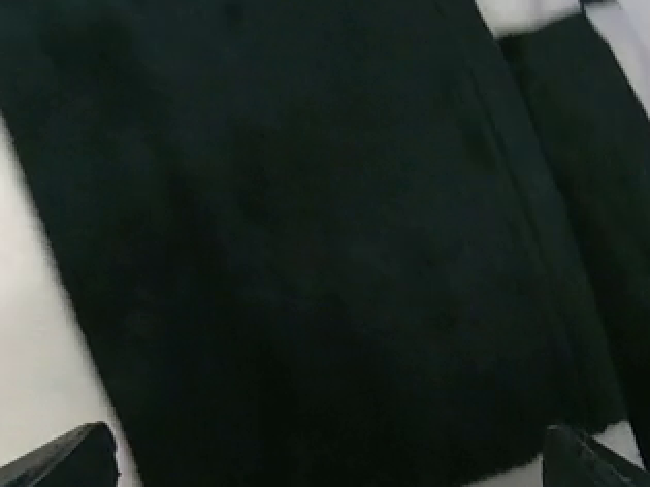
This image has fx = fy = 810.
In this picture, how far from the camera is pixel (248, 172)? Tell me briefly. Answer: Maybe 18.4 cm.
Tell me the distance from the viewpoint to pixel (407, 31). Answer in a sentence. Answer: It's about 19.6 cm away.
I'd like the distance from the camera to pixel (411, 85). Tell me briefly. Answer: Roughly 19.2 cm.
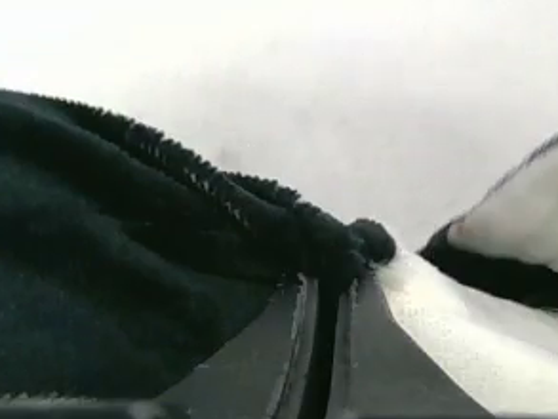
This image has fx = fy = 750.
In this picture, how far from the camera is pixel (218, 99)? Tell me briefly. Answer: Maybe 49.2 cm.
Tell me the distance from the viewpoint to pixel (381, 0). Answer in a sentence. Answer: It's about 52.6 cm away.
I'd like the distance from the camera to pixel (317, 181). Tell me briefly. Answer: Roughly 48.7 cm.
